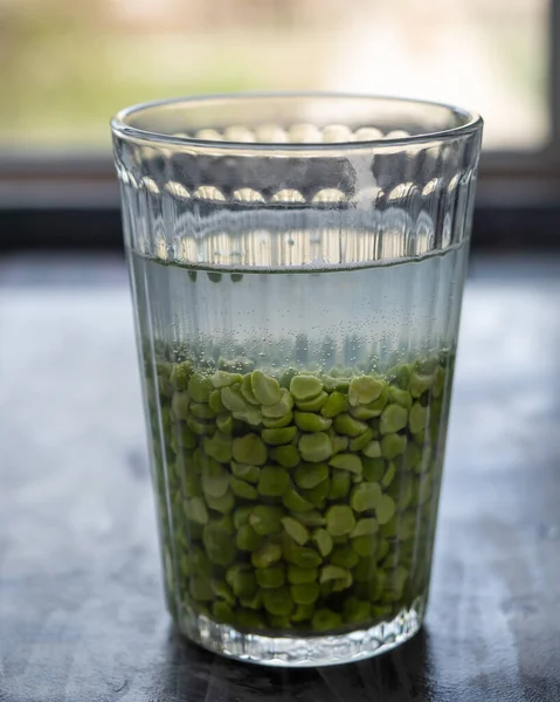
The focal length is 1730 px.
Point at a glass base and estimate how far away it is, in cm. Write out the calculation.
Location: (305, 645)
Endpoints: (188, 638), (415, 633)
Span in pixels = √((415 - 188)² + (638 - 633)²) = 227 px
Real span ≈ 5.0 cm
Distance = focal length · real span / span in pixels = 1730 · 5.0 / 227 = 38.1 cm
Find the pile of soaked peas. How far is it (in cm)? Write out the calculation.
Location: (297, 491)
Endpoints: (161, 508), (440, 475)
Span in pixels = √((440 - 161)² + (508 - 475)²) = 281 px
Real span ≈ 6.0 cm
Distance = focal length · real span / span in pixels = 1730 · 6.0 / 281 = 36.9 cm
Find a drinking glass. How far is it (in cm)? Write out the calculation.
Location: (295, 356)
Endpoints: (295, 94), (299, 665)
Span in pixels = √((299 - 295)² + (665 - 94)²) = 571 px
Real span ≈ 12.1 cm
Distance = focal length · real span / span in pixels = 1730 · 12.1 / 571 = 36.7 cm
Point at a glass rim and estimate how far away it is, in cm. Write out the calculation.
Location: (265, 148)
Endpoints: (111, 123), (479, 123)
Span in pixels = 479 - 111 = 368 px
Real span ≈ 7.7 cm
Distance = focal length · real span / span in pixels = 1730 · 7.7 / 368 = 36.2 cm
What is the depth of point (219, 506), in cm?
37.3
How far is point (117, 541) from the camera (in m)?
0.455
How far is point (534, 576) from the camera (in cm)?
43.1
